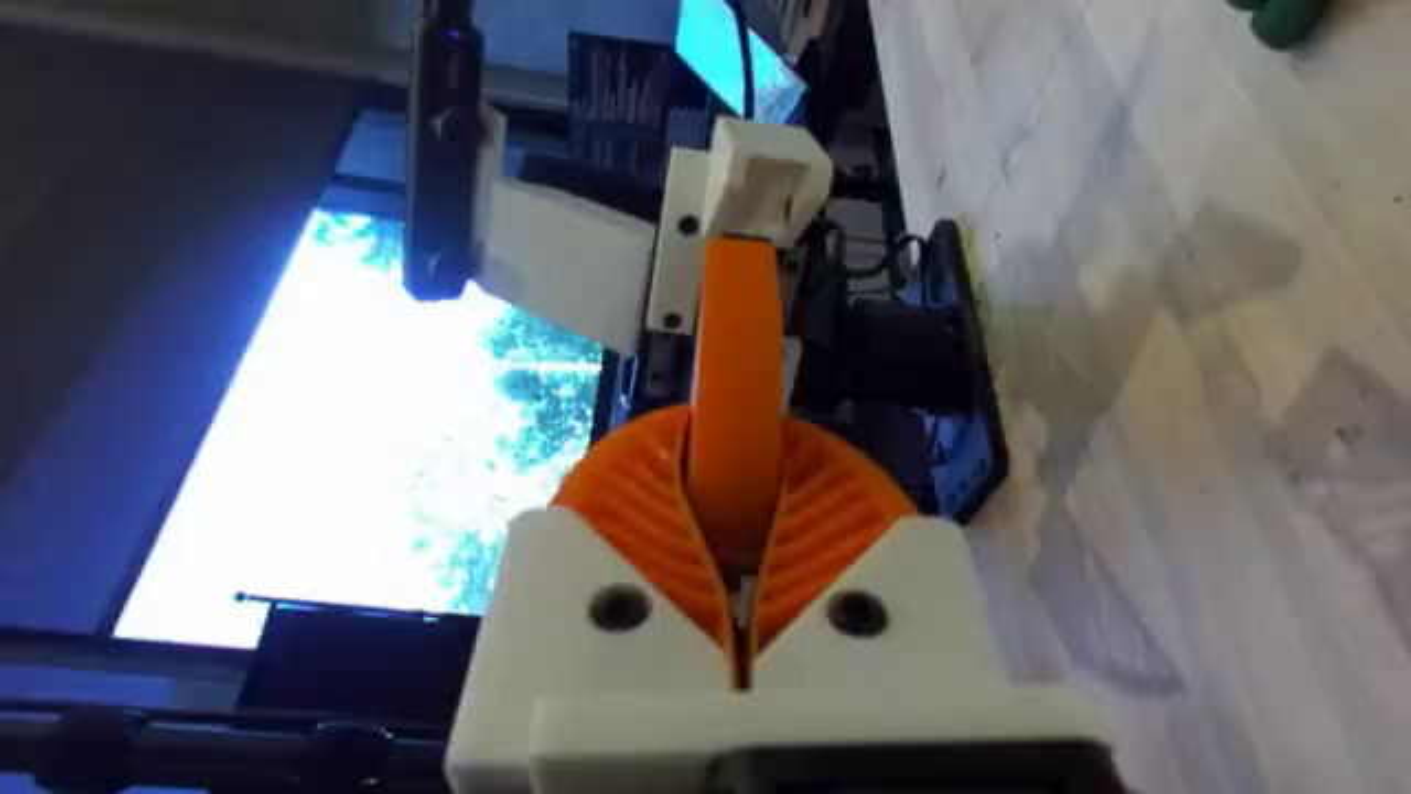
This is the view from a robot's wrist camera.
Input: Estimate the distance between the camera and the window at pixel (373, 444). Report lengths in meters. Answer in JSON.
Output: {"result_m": 2.890}
